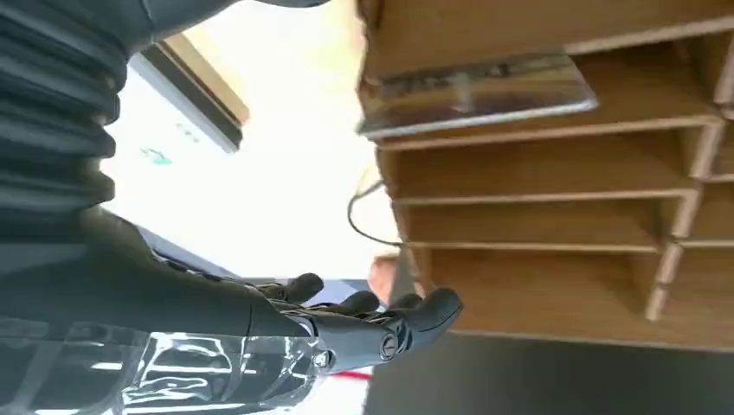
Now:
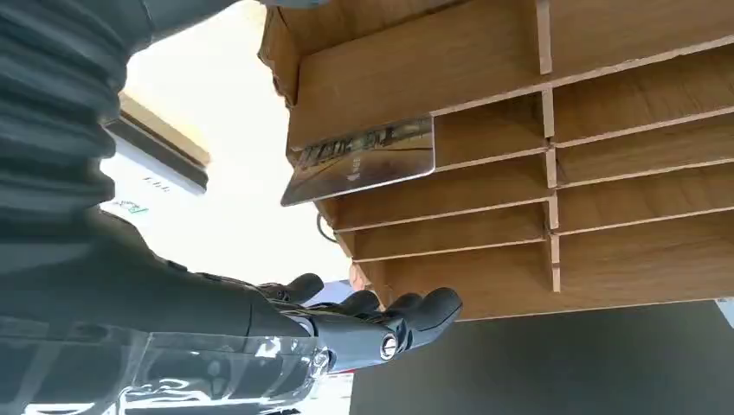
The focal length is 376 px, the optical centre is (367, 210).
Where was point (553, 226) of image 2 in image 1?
[678, 231]
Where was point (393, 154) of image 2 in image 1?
[520, 86]
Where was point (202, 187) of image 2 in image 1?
[235, 145]
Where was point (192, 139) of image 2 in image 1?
[234, 89]
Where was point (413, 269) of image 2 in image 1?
[466, 267]
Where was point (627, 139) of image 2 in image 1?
out of view
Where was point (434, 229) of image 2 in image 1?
[512, 218]
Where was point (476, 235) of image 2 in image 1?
[566, 232]
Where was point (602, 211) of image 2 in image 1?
out of view
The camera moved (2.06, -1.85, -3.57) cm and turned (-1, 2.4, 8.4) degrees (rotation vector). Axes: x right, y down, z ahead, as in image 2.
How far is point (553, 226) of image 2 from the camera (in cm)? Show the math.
Same point in image 1: (678, 231)
Lens distortion: small
Corrected for the turn = (678, 231) rotated by (1, -2.4, -8.4) degrees = (652, 181)
Parallax in x = 652 − 553 = 99 px
Pixels from centre = 652 − 367 = 285 px
Depth = (focal length × move right − pixels from centre × move ahead) / parallax = (376 × 2.06 − 285 × (-3.57)) / 99 = (774.56 − (-1017.45)) / 99 = 1792.01 / 99 = 18.1 cm
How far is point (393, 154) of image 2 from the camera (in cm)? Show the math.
Same point in image 1: (520, 86)
Lens distortion: small
Corrected for the turn = (520, 86) rotated by (1, -2.4, -8.4) degrees = (483, 61)
Parallax in y = 61 − 154 = -93 px
Pixels from centre = 61 − 210 = -149 px
Depth = (focal length × move down − pixels from centre × move ahead) / parallax = (376 × (-1.85) − (-149) × (-3.57)) / (-93) = (-695.6 − 531.93) / (-93) = -1227.53 / (-93) = 13.2 cm
